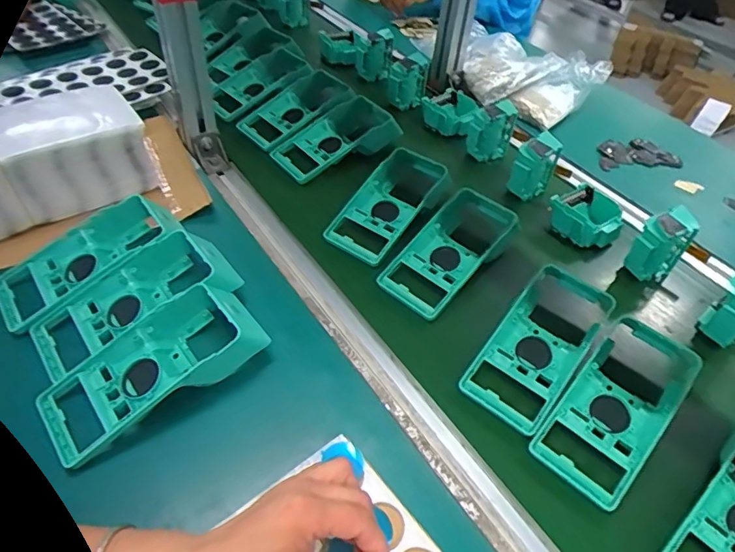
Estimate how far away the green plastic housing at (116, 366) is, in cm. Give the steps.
Opposite edges: (46, 432), (246, 310)
True size ≈ 20.8 cm
Apparent size = sqrt((246 - 46)^2 + (432 - 310)^2) = 234 px
Focal length ≈ 510 px
Distance from the camera = focal length * true size / apparent size = 510 * 20.8 / 234 = 45.3 cm
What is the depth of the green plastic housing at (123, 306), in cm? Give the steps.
Opposite edges: (35, 349), (223, 254)
True size ≈ 21.0 cm
Apparent size = sqrt((223 - 35)^2 + (349 - 254)^2) = 211 px
Distance from the camera = focal length * true size / apparent size = 510 * 21.0 / 211 = 50.8 cm
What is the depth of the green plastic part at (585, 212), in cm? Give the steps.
Opposite edges: (549, 215), (622, 215)
True size ≈ 9.4 cm
Apparent size = 622 - 549 = 73 px
Distance from the camera = focal length * true size / apparent size = 510 * 9.4 / 73 = 65.7 cm
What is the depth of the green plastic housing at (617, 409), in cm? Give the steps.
Opposite edges: (668, 337), (568, 483)
True size ≈ 16.1 cm
Apparent size = sqrt((668 - 568)^2 + (483 - 337)^2) = 177 px
Distance from the camera = focal length * true size / apparent size = 510 * 16.1 / 177 = 46.4 cm
